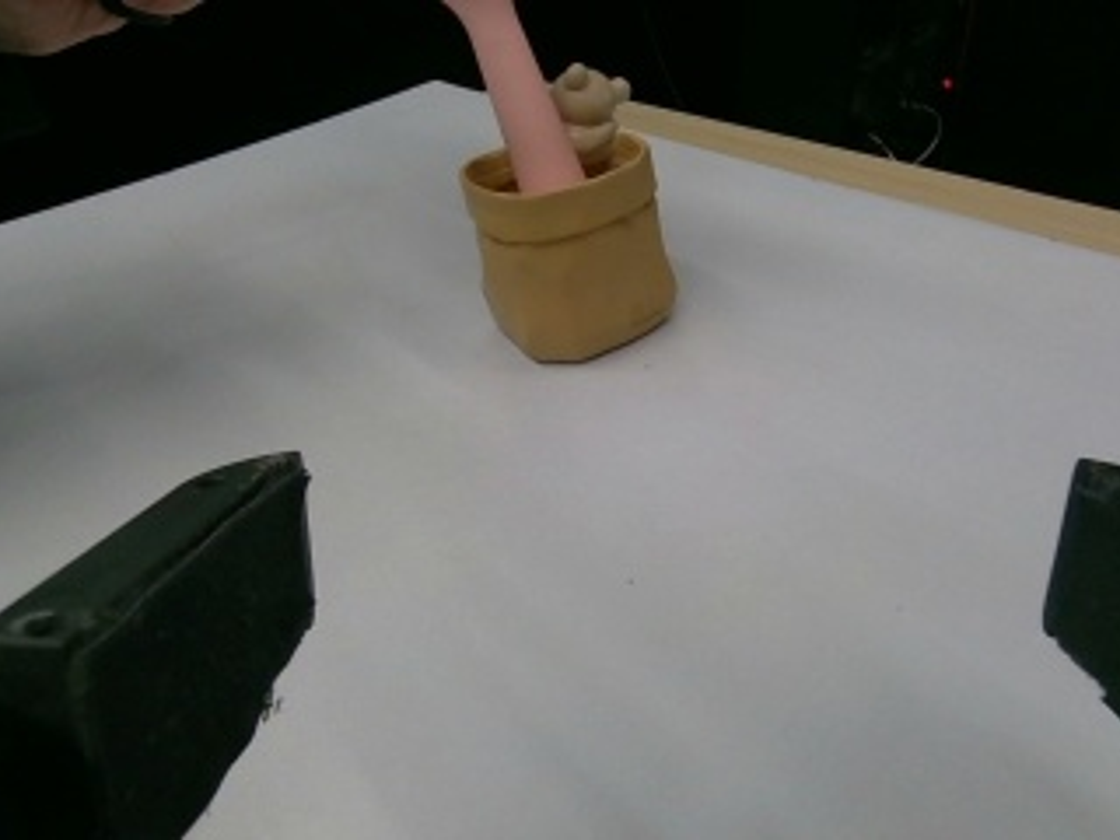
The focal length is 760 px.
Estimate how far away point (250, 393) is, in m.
0.33
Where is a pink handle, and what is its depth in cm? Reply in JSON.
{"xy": [544, 155], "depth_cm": 30.2}
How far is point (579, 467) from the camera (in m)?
0.28
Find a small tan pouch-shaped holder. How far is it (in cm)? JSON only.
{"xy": [579, 274], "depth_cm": 30.0}
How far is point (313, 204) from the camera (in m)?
0.49
